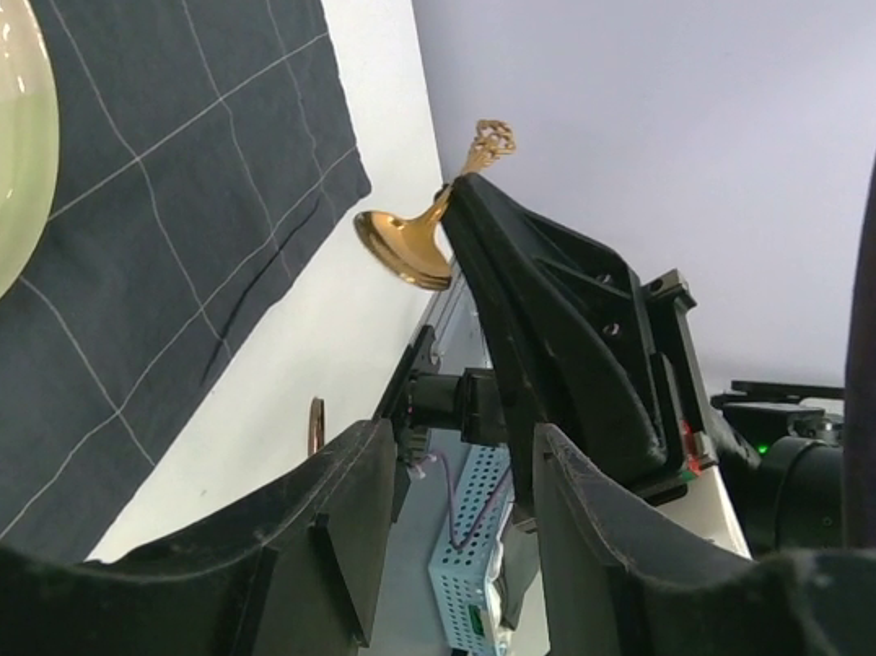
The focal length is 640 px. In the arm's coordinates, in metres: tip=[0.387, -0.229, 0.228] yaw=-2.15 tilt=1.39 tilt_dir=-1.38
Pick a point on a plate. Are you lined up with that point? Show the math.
Plate: at (5, 101)
Where the gripper would land, going straight down: left of the picture
Offset right in the picture ≈ 0.066 m
Offset up in the picture ≈ 0.104 m
Picture right, in the arm's axes = (cos(yaw), sin(yaw)) = (cos(-2.15), sin(-2.15)) = (-0.547, -0.837)
Picture up, in the arm's axes = (-sin(yaw), cos(yaw)) = (0.837, -0.547)
Move = offset right · picture right + offset up · picture up = 0.066 · (-0.547, -0.837) + 0.104 · (0.837, -0.547) = (0.051, -0.112) m
New position = tip + move = (0.387, -0.229) + (0.051, -0.112) = (0.438, -0.341) m
Length of the move = √(0.051² + (-0.112)²) = 0.123 m
Lined up (within 0.02 m)? 0.123 ≥ 0.02, so no
